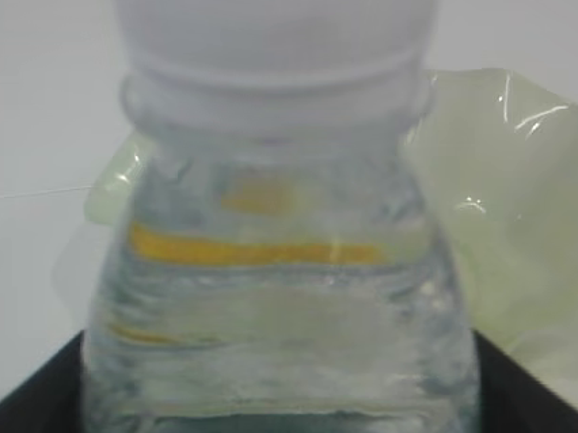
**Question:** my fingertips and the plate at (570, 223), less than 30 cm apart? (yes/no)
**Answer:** yes

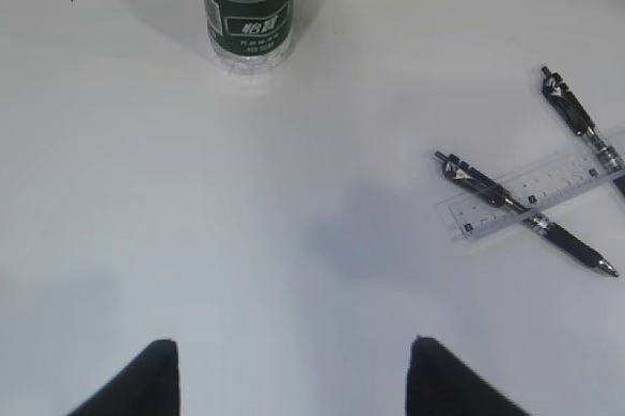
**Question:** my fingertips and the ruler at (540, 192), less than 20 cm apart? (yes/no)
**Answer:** no

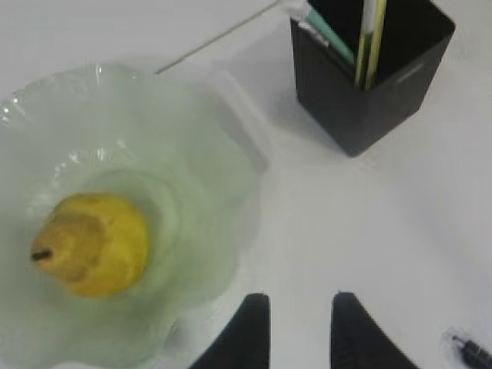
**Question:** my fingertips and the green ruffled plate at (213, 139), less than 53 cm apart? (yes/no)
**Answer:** yes

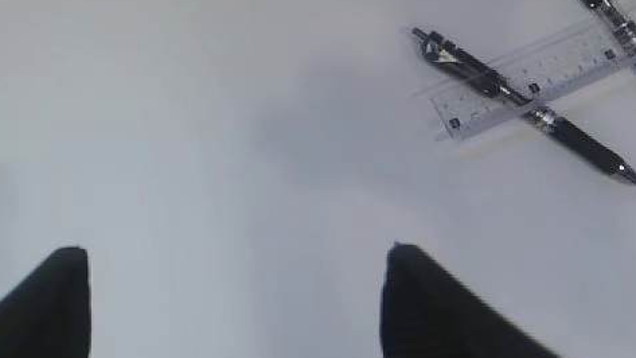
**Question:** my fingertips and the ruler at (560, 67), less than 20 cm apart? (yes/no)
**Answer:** no

